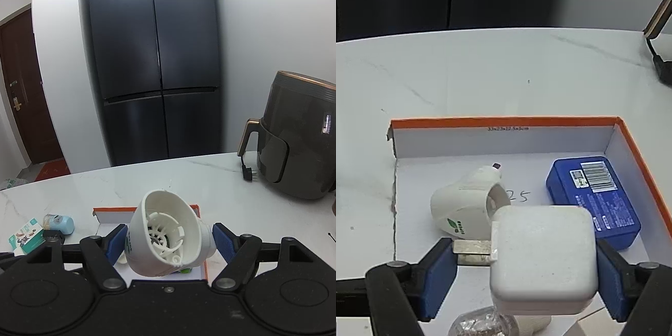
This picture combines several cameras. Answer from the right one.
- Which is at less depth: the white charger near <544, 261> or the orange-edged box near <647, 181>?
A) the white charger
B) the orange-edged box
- A
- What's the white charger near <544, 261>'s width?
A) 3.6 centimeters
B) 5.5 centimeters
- A
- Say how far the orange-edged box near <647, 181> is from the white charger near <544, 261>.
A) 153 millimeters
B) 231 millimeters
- B
